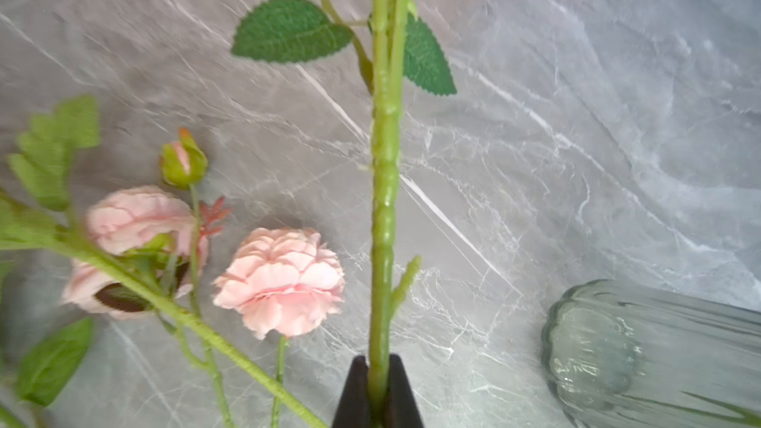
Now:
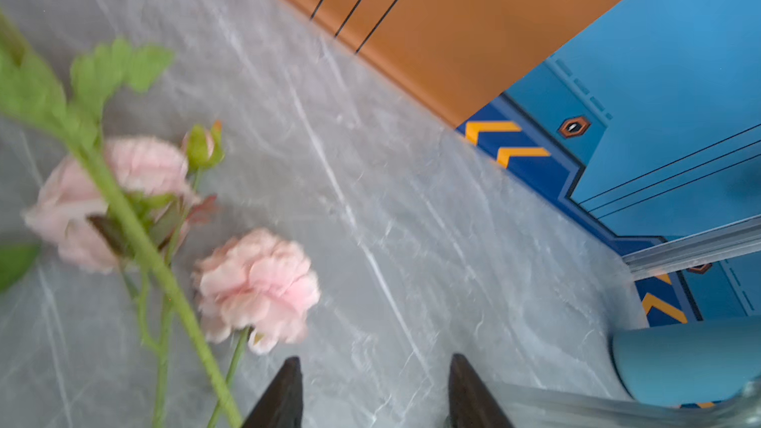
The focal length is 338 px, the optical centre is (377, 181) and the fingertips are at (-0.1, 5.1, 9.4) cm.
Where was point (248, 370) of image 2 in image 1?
[305, 345]
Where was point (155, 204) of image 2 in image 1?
[153, 249]
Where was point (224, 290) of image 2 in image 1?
[239, 304]
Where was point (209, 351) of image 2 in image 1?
[248, 359]
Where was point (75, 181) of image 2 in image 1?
[80, 262]
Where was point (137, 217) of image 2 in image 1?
[133, 278]
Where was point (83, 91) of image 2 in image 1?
[32, 186]
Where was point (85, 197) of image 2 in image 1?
[91, 274]
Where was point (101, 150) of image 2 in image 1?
[80, 229]
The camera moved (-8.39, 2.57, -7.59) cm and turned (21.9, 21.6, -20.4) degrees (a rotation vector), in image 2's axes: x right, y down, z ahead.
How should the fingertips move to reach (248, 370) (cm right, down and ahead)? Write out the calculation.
Match in image 1: (305, 345)
Lens distortion: small
Without the rotation = (305, 345) rotated by (-21.9, -21.6, 20.4) degrees = (-37, 537)
Parallax in x = -37 - 248 = -285 px
Pixels from centre = -37 - 377 = -414 px
Depth = (focal length * move right - pixels from centre * move ahead) / parallax = (338 * (-8.39) - (-414) * (-7.59)) / (-285) = (-2835.82 - 3142.26) / (-285) = -5978.08 / (-285) = 21.0 cm
Right of the camera ≈ -8.0 cm
Down from the camera ≈ 11.0 cm
From the fingertips = (right, down, depth) - fingertips = (-8.0, 11.0, 21.0) - (-0.1, 5.1, 9.4) = (-7.9, 5.9, 11.6) cm
Would the fingertips close on that exact spot? no
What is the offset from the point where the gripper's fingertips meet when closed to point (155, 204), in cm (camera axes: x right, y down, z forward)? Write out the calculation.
Match in image 1: (153, 249)
Lens distortion: small
Without the rotation = (153, 249) rotated by (-21.9, -21.6, 20.4) degrees = (-226, 296)
Parallax in x = -226 - 155 = -381 px
Pixels from centre = -226 - 377 = -603 px
Depth = (focal length * move right - pixels from centre * move ahead) / parallax = (338 * (-8.39) - (-603) * (-7.59)) / (-381) = (-2835.82 - 4576.77) / (-381) = -7412.59 / (-381) = 19.5 cm
Right of the camera = (x - centre x) * depth / focal length = (155 - 377) * 19.5 / 338 = -12.8 cm
Down from the camera = (y - centre y) * depth / focal length = (204 - 181) * 19.5 / 338 = 1.3 cm
From the fingertips = (right, down, depth) - fingertips = (-12.8, 1.3, 19.5) - (-0.1, 5.1, 9.4) = (-12.7, -3.8, 10.1) cm
Would the fingertips close on that exact spot? no
